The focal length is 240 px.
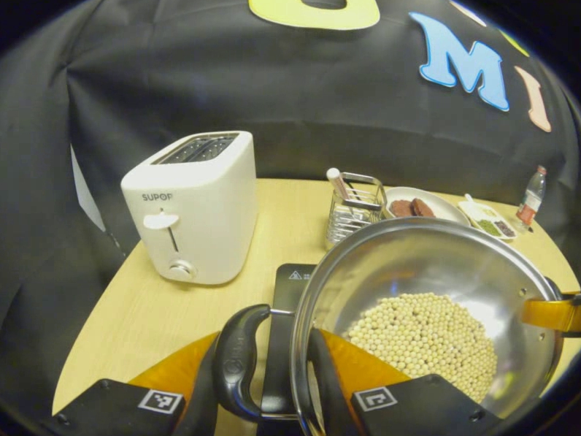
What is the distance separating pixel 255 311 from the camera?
131 mm

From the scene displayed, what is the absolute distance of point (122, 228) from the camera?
0.646 metres

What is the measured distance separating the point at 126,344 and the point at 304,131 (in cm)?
56.5

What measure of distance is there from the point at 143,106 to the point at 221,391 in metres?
0.624

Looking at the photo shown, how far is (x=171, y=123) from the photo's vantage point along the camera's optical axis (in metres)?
0.469

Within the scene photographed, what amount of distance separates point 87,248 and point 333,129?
74.5 cm

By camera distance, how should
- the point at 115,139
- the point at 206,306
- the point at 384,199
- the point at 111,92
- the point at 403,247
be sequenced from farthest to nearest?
the point at 115,139
the point at 111,92
the point at 384,199
the point at 206,306
the point at 403,247

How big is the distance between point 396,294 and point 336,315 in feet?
0.257

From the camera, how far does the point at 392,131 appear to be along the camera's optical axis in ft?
1.654

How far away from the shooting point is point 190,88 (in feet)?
1.386

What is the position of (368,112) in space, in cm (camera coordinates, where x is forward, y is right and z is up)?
(48.0, 19.1, 28.4)

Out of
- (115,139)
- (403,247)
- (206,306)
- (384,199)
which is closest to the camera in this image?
(403,247)

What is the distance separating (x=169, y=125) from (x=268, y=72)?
27.2 centimetres

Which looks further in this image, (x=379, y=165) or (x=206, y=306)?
(x=379, y=165)

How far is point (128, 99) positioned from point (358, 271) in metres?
0.633

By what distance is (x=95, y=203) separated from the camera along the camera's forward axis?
0.561 meters

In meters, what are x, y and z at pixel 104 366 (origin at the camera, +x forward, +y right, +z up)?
(0.151, -0.214, -0.197)

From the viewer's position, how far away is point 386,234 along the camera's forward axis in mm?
197

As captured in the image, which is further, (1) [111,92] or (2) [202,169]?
(1) [111,92]

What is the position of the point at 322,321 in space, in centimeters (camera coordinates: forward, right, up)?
(16.1, 2.6, -8.9)

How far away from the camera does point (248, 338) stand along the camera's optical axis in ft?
0.347

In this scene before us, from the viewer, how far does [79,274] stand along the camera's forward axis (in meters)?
0.417

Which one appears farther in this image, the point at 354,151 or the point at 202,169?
the point at 354,151
